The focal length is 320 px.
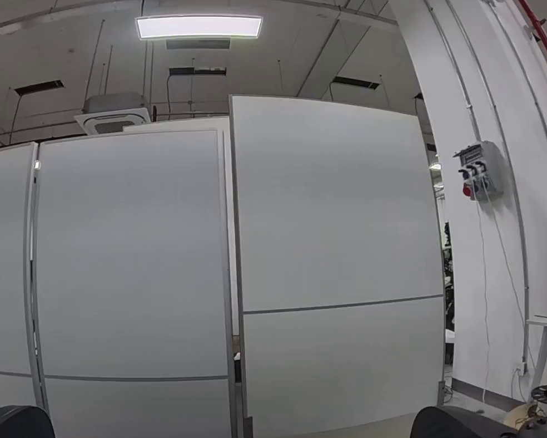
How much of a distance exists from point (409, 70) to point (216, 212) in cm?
713.8

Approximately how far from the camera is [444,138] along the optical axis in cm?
246.5

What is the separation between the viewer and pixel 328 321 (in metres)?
1.473

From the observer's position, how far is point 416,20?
2596 millimetres

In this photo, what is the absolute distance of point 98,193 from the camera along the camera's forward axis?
137.5 centimetres

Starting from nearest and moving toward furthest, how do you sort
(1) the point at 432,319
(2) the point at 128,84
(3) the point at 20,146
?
(3) the point at 20,146, (1) the point at 432,319, (2) the point at 128,84

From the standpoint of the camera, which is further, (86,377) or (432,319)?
(432,319)

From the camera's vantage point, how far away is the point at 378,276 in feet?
5.197

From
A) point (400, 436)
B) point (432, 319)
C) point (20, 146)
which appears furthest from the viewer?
point (432, 319)

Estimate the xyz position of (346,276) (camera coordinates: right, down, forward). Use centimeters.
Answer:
(36.9, 28.0, 154.1)

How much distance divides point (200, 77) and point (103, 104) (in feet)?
10.421

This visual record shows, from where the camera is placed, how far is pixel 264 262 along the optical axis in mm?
1461

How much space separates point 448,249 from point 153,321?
3308 mm

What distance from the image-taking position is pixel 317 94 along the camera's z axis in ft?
22.607

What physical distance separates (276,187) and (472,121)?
1.757 meters

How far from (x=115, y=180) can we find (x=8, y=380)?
120.2cm

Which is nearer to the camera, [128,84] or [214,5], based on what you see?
[214,5]

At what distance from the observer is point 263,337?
1.387 metres

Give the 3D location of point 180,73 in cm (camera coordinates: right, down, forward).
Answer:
(-194.5, -326.9, 639.3)

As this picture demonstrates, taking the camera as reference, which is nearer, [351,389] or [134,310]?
[134,310]

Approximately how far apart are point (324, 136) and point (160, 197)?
90.8 cm

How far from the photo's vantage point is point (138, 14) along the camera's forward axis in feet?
14.565

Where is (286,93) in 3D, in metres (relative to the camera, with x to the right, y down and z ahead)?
(0.372, -3.160, 7.676)
